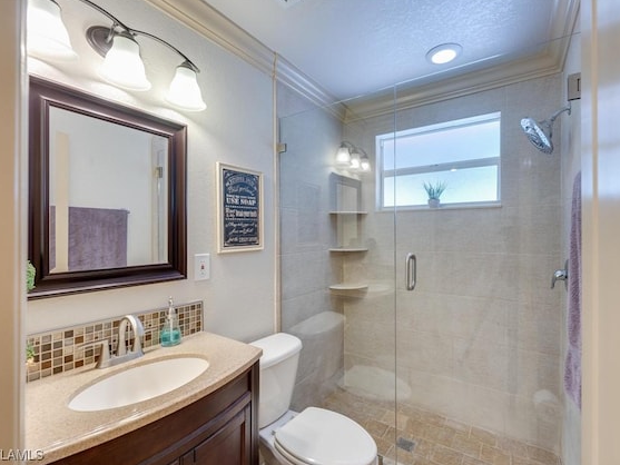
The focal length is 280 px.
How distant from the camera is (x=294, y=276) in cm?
202

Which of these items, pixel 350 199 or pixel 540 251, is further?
pixel 350 199

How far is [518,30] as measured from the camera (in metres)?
1.51

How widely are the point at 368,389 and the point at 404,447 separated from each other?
434 mm

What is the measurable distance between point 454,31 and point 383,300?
182cm

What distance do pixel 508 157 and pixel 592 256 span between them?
1.65 meters

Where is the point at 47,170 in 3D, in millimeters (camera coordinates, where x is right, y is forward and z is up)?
(-894, 1005, 212)

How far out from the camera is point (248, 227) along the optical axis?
66.9 inches

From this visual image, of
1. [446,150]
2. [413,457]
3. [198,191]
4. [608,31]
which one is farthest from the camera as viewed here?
[446,150]

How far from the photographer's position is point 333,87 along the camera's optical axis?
7.14 ft

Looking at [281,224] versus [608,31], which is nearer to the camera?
[608,31]

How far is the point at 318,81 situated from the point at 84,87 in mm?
1491

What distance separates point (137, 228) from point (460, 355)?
7.15 feet

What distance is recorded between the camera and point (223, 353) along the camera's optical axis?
1.18 meters

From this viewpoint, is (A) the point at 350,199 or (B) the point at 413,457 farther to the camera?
(A) the point at 350,199

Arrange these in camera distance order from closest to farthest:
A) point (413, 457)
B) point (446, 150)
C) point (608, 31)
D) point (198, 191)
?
1. point (608, 31)
2. point (198, 191)
3. point (413, 457)
4. point (446, 150)

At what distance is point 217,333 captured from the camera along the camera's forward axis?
5.02 feet

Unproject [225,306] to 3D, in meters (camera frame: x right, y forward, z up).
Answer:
(-0.46, 1.58, -0.41)

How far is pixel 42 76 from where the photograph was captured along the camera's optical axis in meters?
0.99

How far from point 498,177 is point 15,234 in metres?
2.25

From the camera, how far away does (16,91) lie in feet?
1.25

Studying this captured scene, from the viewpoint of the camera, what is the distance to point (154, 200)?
1285 mm

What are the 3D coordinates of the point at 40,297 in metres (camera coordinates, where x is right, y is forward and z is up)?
(-0.89, 0.98, -0.22)
